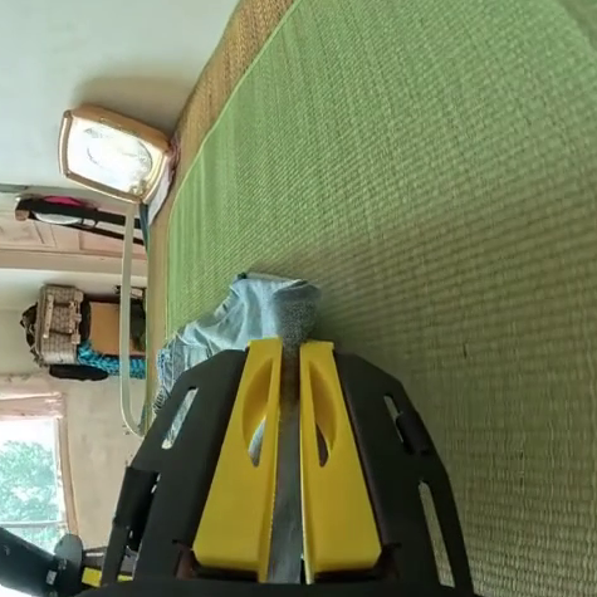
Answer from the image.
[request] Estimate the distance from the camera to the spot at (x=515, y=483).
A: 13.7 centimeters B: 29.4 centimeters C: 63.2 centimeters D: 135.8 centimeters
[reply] A
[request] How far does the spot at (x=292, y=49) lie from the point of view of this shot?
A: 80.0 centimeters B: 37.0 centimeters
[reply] B
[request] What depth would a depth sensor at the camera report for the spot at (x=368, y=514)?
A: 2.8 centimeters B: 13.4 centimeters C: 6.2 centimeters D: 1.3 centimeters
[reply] C
